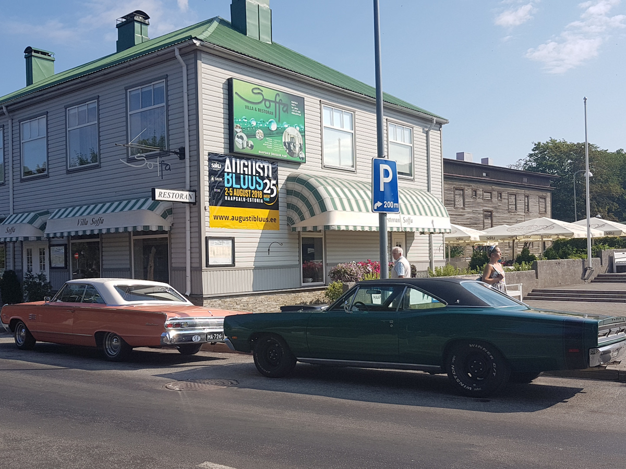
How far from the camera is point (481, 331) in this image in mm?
7656

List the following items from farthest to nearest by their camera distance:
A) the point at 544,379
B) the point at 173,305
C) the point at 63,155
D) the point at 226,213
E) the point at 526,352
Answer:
the point at 63,155, the point at 226,213, the point at 173,305, the point at 544,379, the point at 526,352

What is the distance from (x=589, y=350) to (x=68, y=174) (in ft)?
57.3

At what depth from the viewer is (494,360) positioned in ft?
25.0

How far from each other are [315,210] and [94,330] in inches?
305

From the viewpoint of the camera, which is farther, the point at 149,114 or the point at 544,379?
the point at 149,114

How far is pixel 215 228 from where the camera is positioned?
54.2 ft

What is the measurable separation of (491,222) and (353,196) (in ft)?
101

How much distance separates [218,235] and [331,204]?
10.6ft

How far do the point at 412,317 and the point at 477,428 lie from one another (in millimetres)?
2129

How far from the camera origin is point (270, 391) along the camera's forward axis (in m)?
8.45

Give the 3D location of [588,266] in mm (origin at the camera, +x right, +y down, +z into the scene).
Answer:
(10879, 1265, 25350)

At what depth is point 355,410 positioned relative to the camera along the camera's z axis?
719 cm

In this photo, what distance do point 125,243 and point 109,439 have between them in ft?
43.3

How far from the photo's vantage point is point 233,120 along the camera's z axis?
17143 mm

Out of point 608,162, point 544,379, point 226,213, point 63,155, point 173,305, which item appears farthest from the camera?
point 608,162

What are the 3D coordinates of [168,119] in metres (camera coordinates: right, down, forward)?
(-3.83, -3.06, 17.11)

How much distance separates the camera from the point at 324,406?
293 inches

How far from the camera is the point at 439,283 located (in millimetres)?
8502

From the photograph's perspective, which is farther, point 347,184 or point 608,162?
point 608,162

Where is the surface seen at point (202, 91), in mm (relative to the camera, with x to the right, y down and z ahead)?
(-2810, -3648, 16445)

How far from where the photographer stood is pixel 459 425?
642cm

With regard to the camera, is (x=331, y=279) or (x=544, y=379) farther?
(x=331, y=279)
